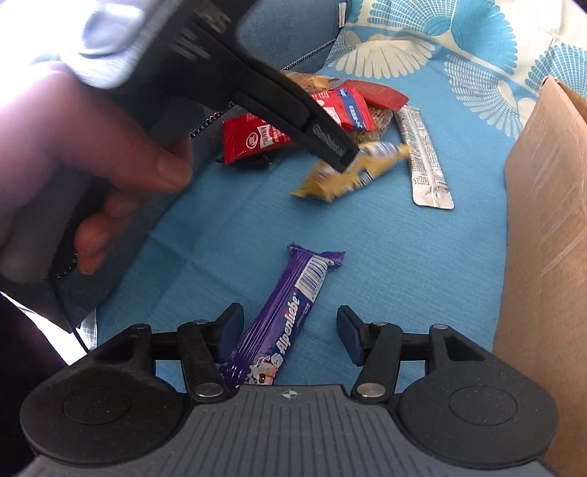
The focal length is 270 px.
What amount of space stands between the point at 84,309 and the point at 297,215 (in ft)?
0.61

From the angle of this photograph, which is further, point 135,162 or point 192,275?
point 192,275

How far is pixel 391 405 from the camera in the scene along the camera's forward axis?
51mm

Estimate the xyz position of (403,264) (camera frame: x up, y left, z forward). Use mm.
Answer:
(-13, -82, 188)

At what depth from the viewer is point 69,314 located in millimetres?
148

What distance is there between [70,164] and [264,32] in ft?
0.89

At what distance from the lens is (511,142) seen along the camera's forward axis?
259mm

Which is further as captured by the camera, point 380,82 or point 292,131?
point 380,82

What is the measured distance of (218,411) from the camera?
1.92 inches

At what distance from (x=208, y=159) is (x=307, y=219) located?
0.13 m

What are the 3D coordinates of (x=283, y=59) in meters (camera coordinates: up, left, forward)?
(0.237, 0.009, 0.290)

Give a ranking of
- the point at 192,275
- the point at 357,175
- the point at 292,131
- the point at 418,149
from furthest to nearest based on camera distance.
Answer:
the point at 418,149, the point at 357,175, the point at 192,275, the point at 292,131

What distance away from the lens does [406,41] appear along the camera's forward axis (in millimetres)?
320

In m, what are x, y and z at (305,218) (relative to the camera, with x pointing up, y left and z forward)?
(0.022, -0.011, 0.215)

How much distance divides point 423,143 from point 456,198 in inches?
2.73

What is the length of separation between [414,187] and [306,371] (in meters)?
0.17

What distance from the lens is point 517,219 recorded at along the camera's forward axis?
178 mm

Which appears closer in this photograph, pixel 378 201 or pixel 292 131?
pixel 292 131

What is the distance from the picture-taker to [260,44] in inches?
9.53

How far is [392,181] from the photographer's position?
230 mm

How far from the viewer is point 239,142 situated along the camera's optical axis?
0.772ft

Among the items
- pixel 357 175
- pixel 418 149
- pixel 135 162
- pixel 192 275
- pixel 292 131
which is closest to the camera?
pixel 135 162

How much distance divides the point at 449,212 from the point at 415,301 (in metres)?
0.09
